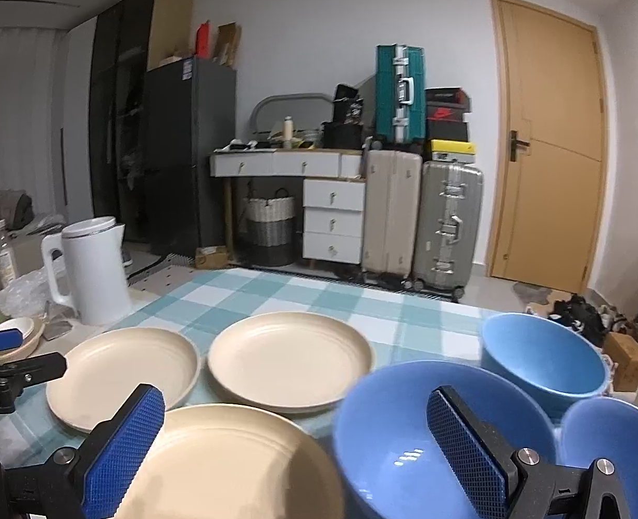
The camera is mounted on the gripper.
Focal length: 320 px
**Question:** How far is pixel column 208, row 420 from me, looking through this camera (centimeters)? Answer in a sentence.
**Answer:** The camera is separated from pixel column 208, row 420 by 28.6 centimeters.

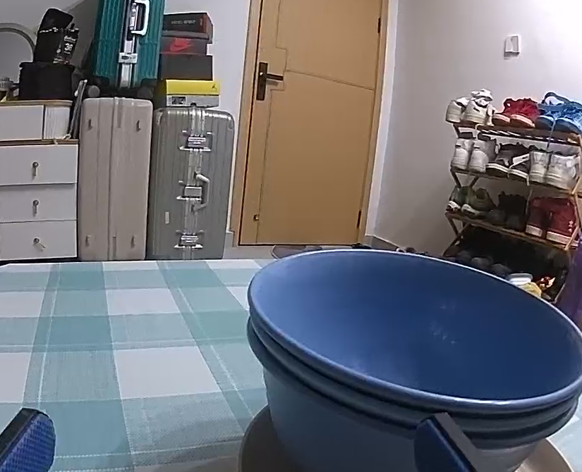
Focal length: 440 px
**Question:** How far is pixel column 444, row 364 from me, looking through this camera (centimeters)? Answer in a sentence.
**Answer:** The camera is separated from pixel column 444, row 364 by 26.7 centimeters.

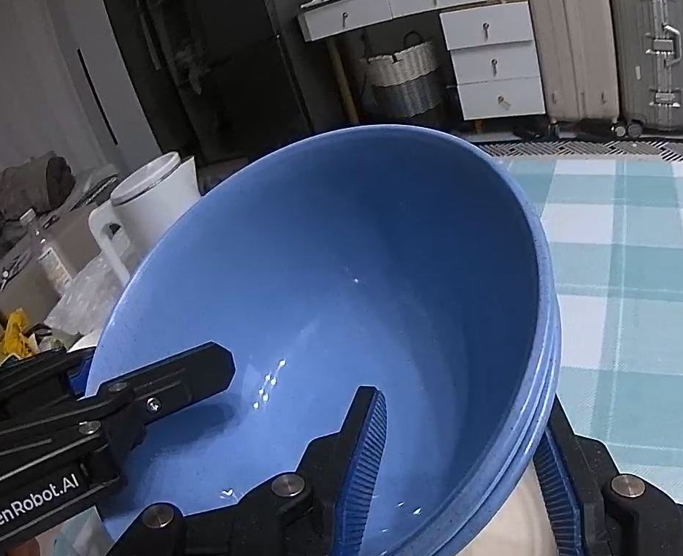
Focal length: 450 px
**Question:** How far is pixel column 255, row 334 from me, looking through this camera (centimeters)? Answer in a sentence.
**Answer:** The camera is separated from pixel column 255, row 334 by 21.8 centimeters.

